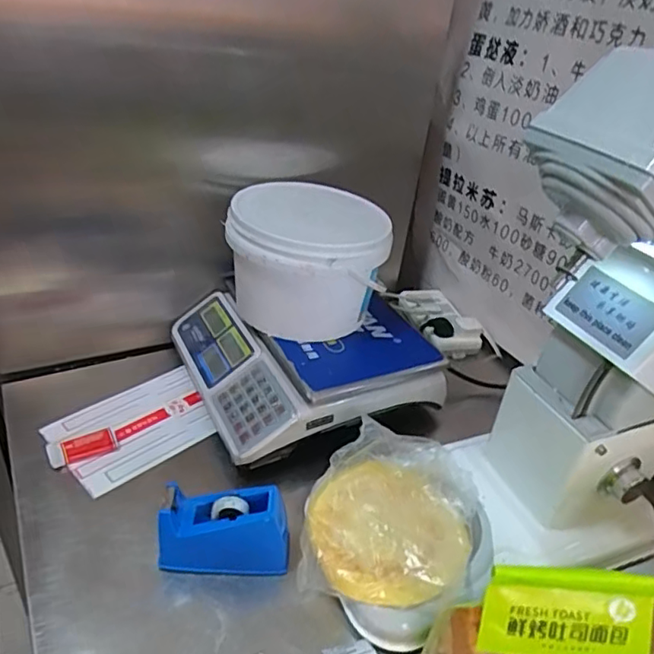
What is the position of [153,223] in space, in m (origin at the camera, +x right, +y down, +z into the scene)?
(-0.328, -0.194, 1.055)

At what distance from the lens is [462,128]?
98.5cm

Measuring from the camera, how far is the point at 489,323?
1.051 metres

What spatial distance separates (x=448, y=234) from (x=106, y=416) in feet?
2.304

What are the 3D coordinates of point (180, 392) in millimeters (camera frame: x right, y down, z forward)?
(-226, 101, 862)

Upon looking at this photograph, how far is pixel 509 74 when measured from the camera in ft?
2.896

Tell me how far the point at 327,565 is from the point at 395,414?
28.7cm

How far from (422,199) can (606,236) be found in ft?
2.141

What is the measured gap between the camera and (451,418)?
3.089 ft

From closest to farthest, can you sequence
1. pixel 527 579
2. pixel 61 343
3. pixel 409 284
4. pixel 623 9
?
pixel 527 579
pixel 623 9
pixel 61 343
pixel 409 284

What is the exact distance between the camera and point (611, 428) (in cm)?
58.7

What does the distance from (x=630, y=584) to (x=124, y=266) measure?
1106 millimetres

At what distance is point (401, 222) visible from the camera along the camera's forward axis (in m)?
1.132

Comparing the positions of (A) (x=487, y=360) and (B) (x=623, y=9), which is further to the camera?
(A) (x=487, y=360)

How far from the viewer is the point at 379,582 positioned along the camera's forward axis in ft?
1.869

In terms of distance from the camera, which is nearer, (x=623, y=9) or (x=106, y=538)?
(x=106, y=538)

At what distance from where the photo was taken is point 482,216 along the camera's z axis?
3.259ft

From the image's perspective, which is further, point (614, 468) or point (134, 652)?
point (614, 468)

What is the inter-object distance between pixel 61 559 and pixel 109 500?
9.3cm

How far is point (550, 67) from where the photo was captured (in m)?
0.827

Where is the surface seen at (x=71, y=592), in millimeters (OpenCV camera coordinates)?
(-267, 277, 583)

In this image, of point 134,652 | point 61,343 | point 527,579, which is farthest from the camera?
point 61,343

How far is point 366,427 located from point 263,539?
17.9cm
